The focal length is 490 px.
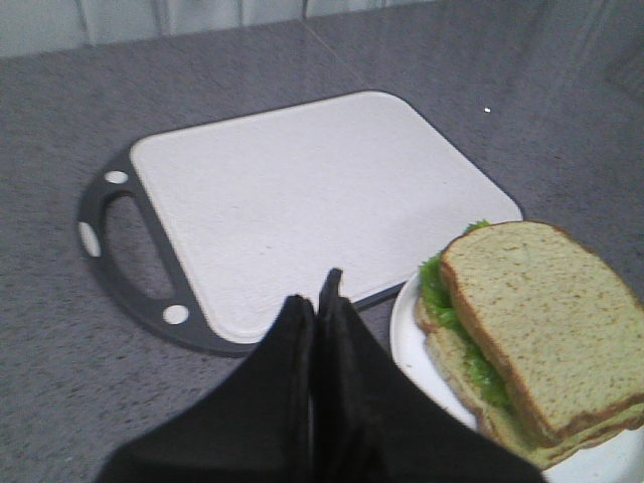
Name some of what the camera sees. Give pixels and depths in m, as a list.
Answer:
- plate (407, 342): 0.351 m
- bread (544, 318): 0.308 m

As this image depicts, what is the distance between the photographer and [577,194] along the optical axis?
0.50 metres

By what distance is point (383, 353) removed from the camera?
0.305 feet

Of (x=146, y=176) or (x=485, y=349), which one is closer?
(x=485, y=349)

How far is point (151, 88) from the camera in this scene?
537 mm

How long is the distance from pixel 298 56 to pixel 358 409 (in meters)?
0.60

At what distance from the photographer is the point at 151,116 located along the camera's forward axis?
0.50 meters

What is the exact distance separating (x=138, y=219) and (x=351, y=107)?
0.26 meters

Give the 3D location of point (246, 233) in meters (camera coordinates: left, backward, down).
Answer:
(0.062, -0.401, 0.012)

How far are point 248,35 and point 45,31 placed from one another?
0.23m

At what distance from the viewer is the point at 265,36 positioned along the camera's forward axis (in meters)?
0.65

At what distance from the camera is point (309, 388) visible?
10.4 cm

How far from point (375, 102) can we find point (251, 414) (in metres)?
0.52

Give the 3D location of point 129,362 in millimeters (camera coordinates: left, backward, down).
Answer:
(125, -321, 93)

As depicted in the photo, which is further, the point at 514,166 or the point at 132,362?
the point at 514,166

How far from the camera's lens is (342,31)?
685mm

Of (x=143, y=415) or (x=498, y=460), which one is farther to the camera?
(x=143, y=415)

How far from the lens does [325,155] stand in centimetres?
48.2
